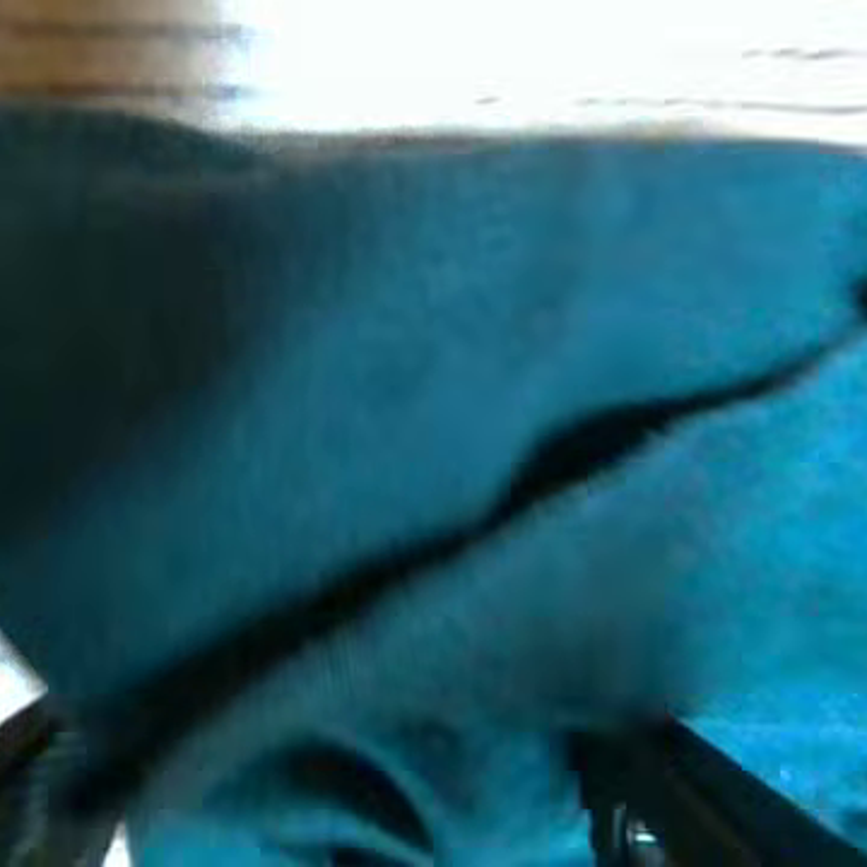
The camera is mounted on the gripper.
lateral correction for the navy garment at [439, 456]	10 millimetres right.
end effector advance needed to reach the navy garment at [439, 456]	9 millimetres.
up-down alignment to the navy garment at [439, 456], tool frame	31 millimetres up.
